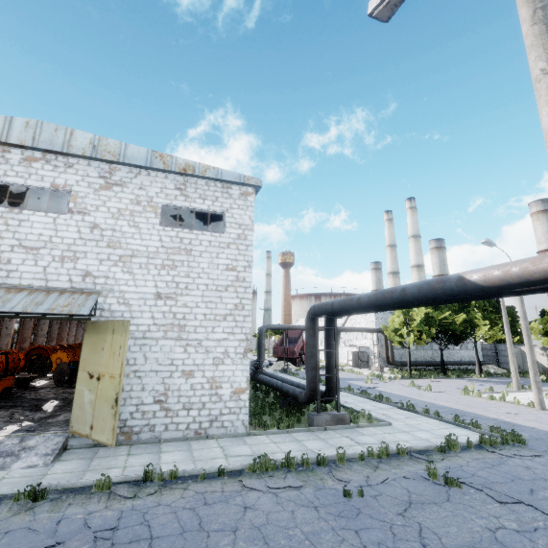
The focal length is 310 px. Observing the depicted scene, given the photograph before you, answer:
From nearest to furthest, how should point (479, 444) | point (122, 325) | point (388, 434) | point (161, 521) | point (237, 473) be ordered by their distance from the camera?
point (161, 521)
point (237, 473)
point (122, 325)
point (479, 444)
point (388, 434)

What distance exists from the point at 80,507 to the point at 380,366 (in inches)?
1456

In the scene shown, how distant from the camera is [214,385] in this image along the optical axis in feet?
41.9

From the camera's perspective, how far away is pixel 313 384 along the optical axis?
14.4 meters

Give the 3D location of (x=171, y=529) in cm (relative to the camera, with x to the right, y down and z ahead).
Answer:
(-207, 508, 631)

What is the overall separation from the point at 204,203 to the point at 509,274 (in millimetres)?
11548

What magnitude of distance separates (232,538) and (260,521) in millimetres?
795

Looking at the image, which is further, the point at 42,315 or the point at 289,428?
the point at 289,428

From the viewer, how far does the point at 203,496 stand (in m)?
7.62

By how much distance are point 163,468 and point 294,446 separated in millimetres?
4589

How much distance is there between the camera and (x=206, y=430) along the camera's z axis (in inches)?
486

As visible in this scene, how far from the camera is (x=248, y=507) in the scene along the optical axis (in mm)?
7230

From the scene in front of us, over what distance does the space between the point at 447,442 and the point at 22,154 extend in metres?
19.7

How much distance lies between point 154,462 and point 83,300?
596 centimetres

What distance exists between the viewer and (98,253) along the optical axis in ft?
39.9

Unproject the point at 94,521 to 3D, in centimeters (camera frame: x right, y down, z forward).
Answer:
(-368, 504, 639)

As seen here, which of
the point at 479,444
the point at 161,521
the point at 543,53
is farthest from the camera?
the point at 479,444

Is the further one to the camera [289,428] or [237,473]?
[289,428]

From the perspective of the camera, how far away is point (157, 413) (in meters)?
11.9

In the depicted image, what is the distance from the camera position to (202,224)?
18.7 metres

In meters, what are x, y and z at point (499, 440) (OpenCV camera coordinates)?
(8.42, 6.17, 12.10)

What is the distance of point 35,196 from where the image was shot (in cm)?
1577
